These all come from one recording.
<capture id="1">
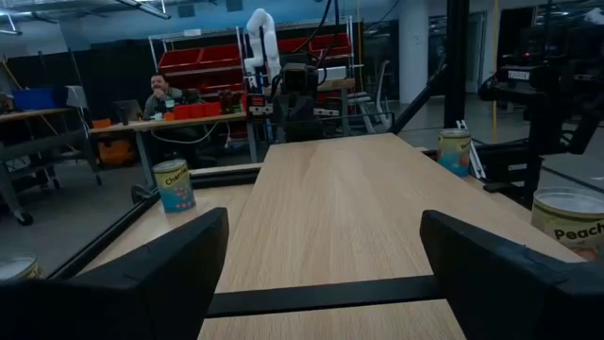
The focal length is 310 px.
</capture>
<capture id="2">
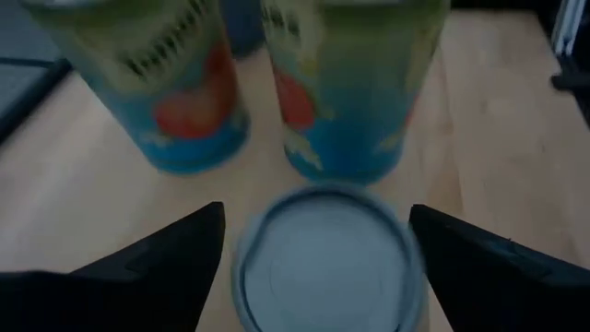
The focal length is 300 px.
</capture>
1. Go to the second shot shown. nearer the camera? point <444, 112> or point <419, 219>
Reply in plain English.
Out of point <444, 112> and point <419, 219>, closest to the camera is point <419, 219>.
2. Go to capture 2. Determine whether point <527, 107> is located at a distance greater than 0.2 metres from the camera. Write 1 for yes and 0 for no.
1
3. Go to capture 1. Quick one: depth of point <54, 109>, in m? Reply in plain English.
In camera coordinates, point <54, 109> has a depth of 3.44 metres.
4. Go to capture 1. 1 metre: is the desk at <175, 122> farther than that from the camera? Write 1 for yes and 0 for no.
1
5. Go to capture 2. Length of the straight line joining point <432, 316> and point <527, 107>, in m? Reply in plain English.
The distance of point <432, 316> from point <527, 107> is about 0.29 metres.
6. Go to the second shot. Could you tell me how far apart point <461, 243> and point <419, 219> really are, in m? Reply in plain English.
The actual distance between point <461, 243> and point <419, 219> is close to 0.02 metres.
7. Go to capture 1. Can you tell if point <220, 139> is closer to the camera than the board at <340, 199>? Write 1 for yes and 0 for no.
0
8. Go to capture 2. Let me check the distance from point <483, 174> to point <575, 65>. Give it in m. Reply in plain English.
The estimated distance from point <575, 65> to point <483, 174> is 0.25 metres.
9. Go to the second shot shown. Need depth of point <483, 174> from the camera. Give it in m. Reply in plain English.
By my estimate, point <483, 174> is 0.32 metres from the camera.
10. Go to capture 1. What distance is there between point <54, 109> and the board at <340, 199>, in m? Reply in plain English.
The 3D distance between point <54, 109> and the board at <340, 199> comes to 4.35 metres.
